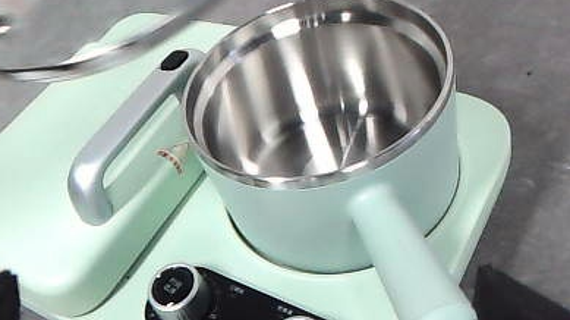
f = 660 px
Would a gripper nudging the lid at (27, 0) straight to the image's vertical midline push it right or left?
[A] left
[B] right
[B] right

Would you disagree or agree that, from the camera's view, the lid is not on the gripper's right?
[A] agree
[B] disagree
[A] agree

